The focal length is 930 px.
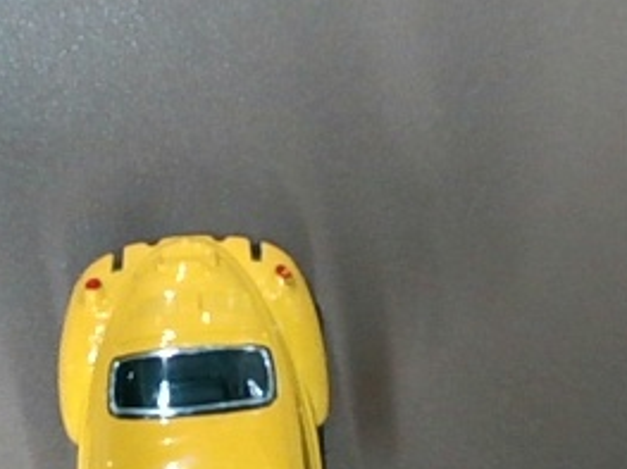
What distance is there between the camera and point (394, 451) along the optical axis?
18.6 cm

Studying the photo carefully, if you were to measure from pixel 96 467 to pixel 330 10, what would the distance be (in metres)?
0.09

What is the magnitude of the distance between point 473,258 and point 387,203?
0.80 inches

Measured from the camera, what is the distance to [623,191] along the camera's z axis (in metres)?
0.18

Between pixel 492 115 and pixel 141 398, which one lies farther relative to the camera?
pixel 492 115

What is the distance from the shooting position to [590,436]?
0.19 meters

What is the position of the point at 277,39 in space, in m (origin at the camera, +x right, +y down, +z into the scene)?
(-0.007, -0.037, 0.175)

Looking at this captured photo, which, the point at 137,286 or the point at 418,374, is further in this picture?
the point at 418,374

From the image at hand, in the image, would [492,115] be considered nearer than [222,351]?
No

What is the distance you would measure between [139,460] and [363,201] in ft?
0.22

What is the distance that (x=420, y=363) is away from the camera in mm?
185

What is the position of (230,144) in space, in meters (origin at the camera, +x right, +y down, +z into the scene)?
(-0.016, -0.017, 0.176)

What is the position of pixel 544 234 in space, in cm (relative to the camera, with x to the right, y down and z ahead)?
(4.6, 0.0, 18.4)

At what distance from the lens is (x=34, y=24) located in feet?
0.56

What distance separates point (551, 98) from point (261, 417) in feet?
0.28

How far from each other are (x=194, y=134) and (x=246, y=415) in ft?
0.19

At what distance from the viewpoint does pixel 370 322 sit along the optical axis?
183 millimetres

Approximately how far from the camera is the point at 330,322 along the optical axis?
18.2 cm

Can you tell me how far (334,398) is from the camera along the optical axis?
0.602ft

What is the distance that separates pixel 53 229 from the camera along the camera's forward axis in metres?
0.17

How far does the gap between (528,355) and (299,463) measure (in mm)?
62
